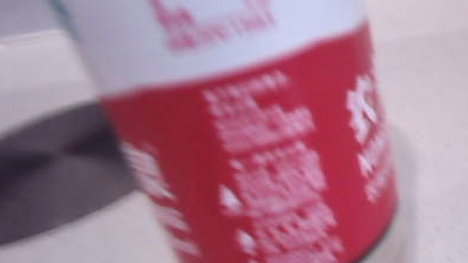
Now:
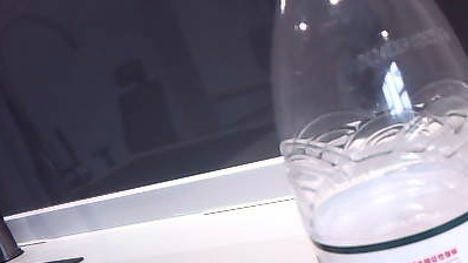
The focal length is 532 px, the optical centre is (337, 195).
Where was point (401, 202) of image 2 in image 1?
out of view
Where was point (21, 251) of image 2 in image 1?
out of view
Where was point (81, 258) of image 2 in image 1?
out of view
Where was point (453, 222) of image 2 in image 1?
out of view
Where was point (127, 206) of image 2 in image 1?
out of view
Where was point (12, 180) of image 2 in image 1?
out of view
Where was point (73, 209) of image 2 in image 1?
out of view
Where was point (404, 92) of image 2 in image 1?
out of view
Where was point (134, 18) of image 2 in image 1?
out of view
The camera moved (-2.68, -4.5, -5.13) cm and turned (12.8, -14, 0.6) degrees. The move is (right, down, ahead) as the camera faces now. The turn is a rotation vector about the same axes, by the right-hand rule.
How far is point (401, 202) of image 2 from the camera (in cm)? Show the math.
Match in image 1: out of view, so can't triangulate
Depth ≈ 14.2 cm
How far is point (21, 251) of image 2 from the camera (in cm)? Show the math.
Match in image 1: out of view, so can't triangulate
Depth ≈ 92.4 cm
